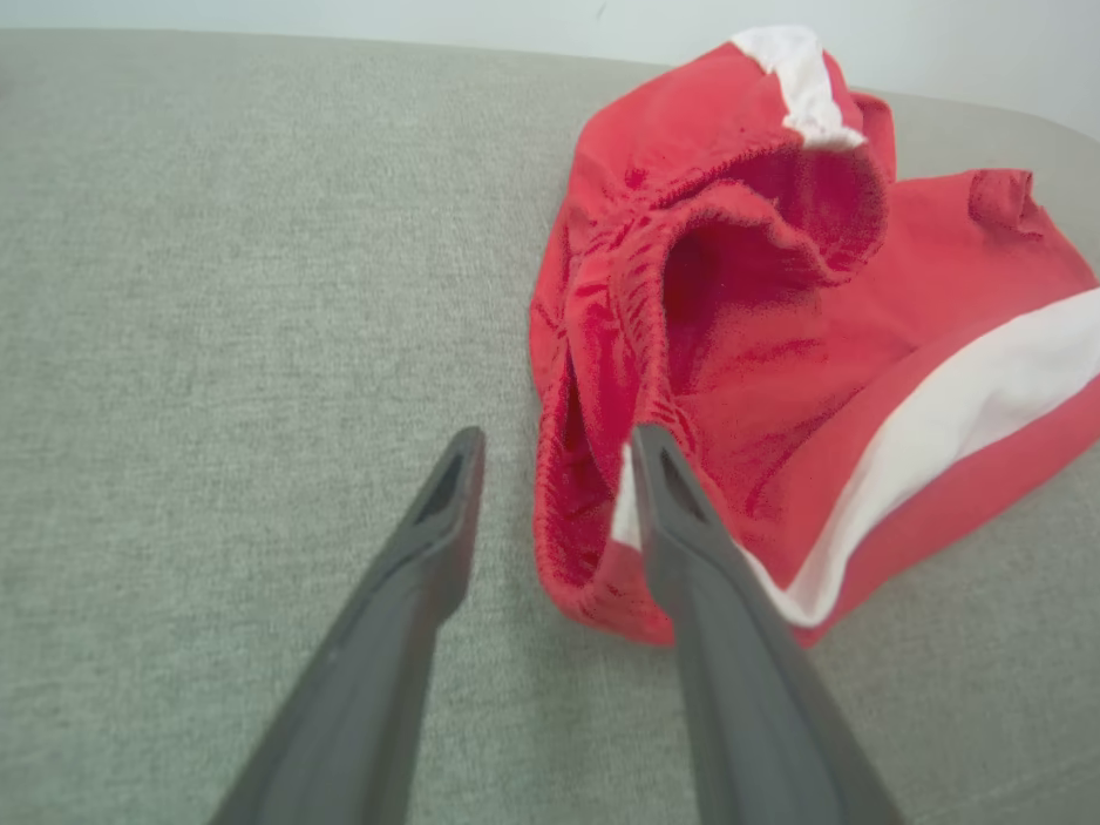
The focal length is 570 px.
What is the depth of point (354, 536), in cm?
13.5
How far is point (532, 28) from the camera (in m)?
0.526
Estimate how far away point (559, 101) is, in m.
0.295
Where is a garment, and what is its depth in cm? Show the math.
Location: (875, 345)
Edge pixels: (624, 96), (939, 549)
Size in pixels = √((939 - 624)² + (549 - 96)²) = 552 px
Real size ≈ 19.5 cm
Depth = focal length × real size / size in pixels = 570 × 19.5 / 552 = 20.1 cm
